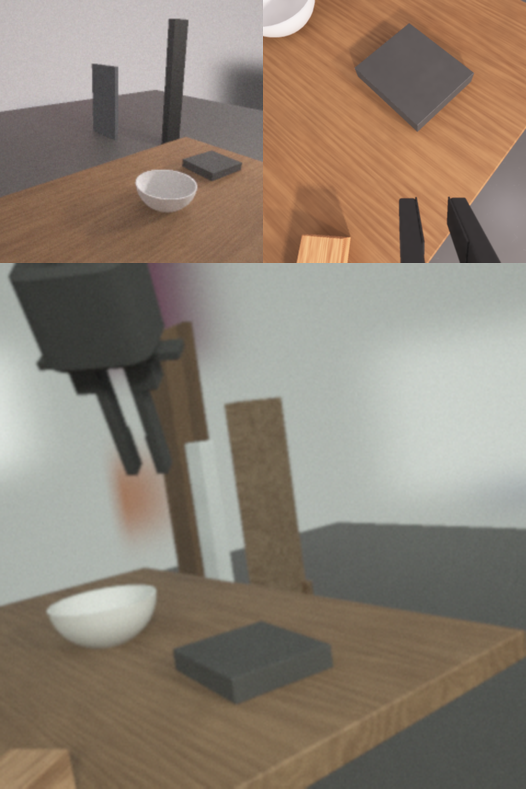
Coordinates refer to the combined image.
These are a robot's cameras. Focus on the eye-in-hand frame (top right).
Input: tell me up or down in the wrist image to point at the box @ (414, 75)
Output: Up
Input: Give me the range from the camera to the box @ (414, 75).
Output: Roughly 38.1cm
